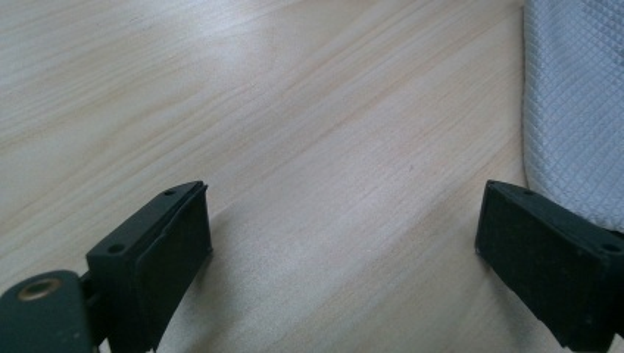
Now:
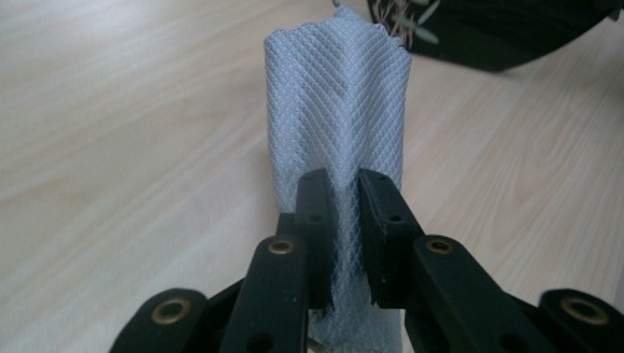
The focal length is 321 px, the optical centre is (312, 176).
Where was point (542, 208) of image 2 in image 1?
out of view
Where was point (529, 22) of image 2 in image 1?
out of view
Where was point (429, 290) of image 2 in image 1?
on the gripper
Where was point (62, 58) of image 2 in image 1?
out of view
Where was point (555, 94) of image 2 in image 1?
out of view
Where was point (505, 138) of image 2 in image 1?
out of view
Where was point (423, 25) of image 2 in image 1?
out of view
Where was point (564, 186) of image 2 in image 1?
out of view
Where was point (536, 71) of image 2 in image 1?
out of view
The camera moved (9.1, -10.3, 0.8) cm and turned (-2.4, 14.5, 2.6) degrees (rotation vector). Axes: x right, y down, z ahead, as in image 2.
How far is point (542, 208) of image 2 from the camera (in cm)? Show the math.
Same point in image 1: out of view, so can't triangulate
Estimated depth ≈ 20.5 cm
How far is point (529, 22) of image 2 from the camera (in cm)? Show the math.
Same point in image 1: out of view, so can't triangulate
Estimated depth ≈ 22.3 cm
